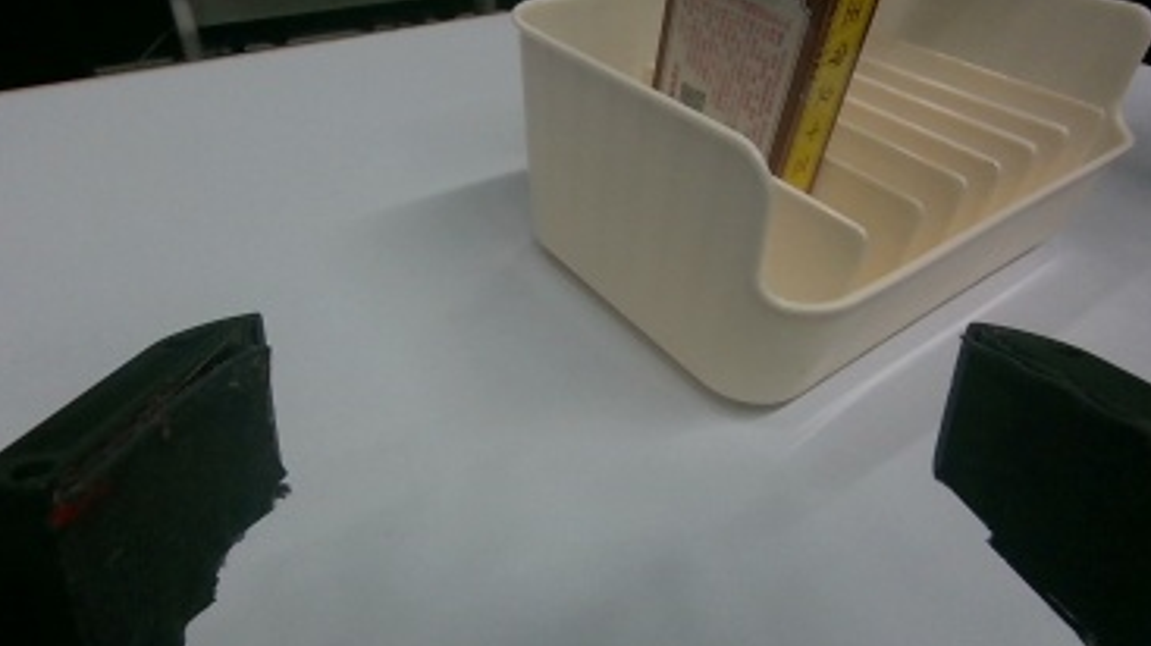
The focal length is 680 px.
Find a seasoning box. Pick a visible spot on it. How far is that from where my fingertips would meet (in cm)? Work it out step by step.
Where the fingertips would meet: at (604, 359), depth ≈ 11.2 cm
Seasoning box: at (769, 1), depth ≈ 20.5 cm
Forward = object depth - fingertip depth = 20.5 - 11.2 = 9.3 cm
Right of the fingertips ≈ 5.9 cm
Down from the fingertips ≈ -10.3 cm
Total distance = √(forward² + right² + down²) = √(9.3² + 5.9² + (-10.3)²) = 15.1 cm
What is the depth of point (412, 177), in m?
0.325
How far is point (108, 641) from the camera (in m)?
0.061
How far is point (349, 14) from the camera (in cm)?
171.3
